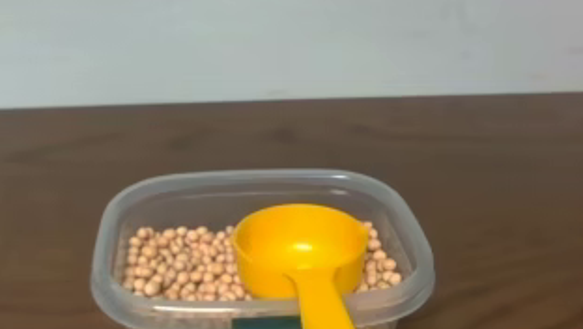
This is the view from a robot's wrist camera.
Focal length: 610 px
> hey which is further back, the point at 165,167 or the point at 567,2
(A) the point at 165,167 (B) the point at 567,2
B
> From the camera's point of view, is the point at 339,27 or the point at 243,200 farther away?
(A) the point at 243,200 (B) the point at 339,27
B
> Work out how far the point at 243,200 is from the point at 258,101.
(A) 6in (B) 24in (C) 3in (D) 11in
D
